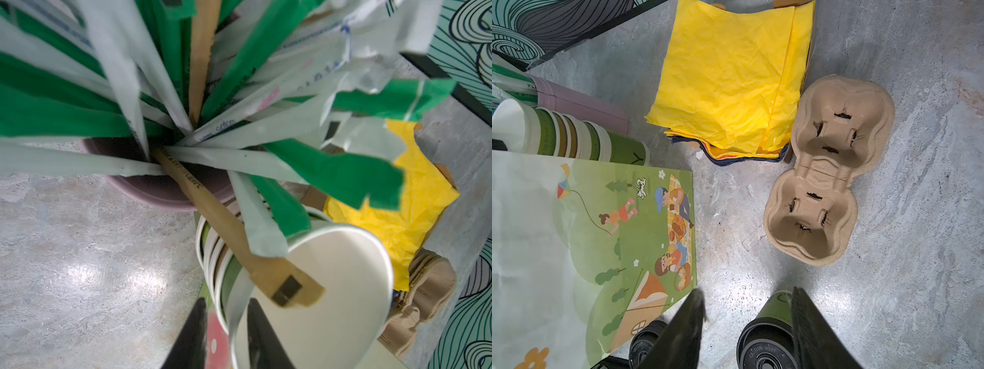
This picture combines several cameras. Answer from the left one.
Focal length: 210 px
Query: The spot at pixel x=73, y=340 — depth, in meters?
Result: about 0.243 meters
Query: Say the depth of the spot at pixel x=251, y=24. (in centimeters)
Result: about 9.0 centimeters
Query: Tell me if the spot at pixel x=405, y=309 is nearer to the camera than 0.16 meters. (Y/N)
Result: N
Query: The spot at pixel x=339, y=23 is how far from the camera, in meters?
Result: about 0.072 meters
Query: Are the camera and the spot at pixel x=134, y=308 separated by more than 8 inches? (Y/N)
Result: Y
